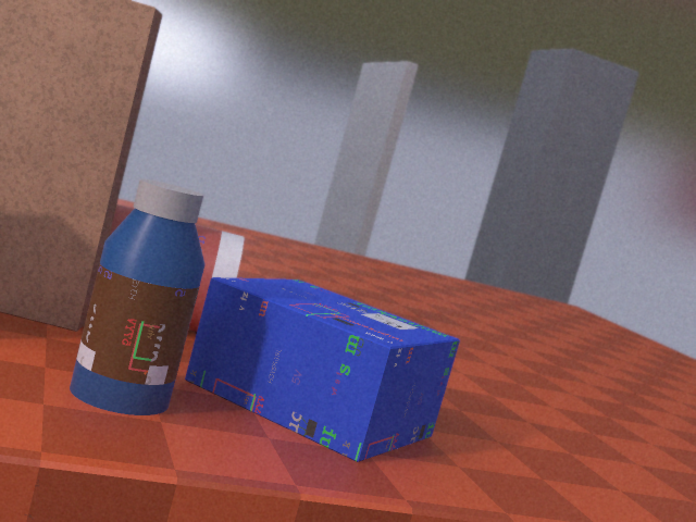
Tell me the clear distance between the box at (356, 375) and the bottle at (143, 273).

3.2 cm

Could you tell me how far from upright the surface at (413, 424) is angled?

0°

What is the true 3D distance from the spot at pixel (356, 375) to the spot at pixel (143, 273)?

11.1 cm

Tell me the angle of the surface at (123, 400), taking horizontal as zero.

90°

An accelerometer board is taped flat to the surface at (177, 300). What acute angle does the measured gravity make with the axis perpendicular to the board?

90°

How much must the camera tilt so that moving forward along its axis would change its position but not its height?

7°

